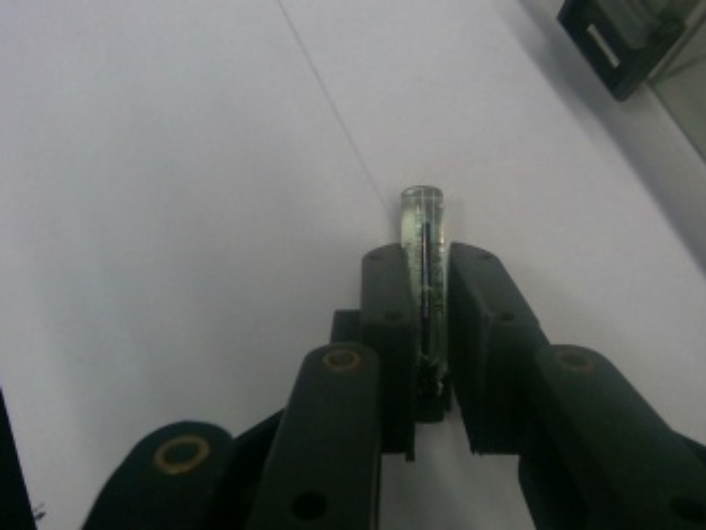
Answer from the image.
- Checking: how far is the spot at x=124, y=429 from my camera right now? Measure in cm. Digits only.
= 11.9
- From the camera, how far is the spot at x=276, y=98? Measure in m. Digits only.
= 0.129
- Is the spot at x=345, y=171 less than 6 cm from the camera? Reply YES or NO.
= NO
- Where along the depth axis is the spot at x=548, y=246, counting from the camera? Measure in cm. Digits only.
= 11.0
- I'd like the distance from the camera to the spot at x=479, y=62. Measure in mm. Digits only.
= 122
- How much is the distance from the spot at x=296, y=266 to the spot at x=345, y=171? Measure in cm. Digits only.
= 2.7
